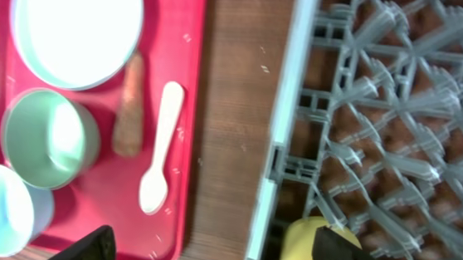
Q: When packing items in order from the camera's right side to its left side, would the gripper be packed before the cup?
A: yes
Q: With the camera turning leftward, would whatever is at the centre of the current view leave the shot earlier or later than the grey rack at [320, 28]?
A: later
